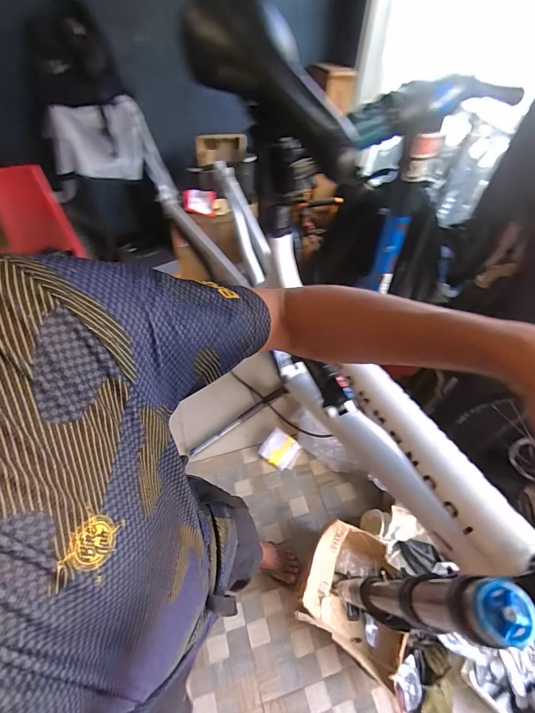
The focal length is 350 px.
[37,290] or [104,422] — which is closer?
[37,290]

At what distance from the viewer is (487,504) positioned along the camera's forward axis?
34.0 cm

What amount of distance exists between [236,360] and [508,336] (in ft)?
0.706

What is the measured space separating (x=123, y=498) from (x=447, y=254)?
4.294ft

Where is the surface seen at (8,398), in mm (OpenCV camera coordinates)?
(-136, 22, 183)

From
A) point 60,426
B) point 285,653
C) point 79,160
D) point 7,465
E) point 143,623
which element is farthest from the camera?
point 79,160

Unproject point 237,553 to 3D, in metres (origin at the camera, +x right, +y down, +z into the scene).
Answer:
(-0.053, 0.343, 0.604)

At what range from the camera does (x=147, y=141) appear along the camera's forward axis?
1.573 meters

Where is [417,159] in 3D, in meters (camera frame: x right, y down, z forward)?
(0.242, -0.319, 0.561)

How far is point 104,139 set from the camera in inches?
57.64

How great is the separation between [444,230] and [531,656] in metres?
1.431

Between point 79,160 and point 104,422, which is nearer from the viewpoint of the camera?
point 104,422

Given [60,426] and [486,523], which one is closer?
[60,426]

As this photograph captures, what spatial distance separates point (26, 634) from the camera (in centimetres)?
18.0

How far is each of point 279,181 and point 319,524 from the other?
4.089 feet

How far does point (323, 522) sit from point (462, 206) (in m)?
1.952

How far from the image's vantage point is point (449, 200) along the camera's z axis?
2.079m

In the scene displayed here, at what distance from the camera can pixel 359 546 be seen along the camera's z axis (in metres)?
1.220

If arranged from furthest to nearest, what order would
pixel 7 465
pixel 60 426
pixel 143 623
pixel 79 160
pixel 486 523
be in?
pixel 79 160, pixel 486 523, pixel 143 623, pixel 60 426, pixel 7 465

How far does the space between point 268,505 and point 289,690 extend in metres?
0.548

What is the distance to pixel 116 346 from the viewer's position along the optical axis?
0.228 m

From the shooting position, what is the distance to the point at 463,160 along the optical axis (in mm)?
1808

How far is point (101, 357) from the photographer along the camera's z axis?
217 mm
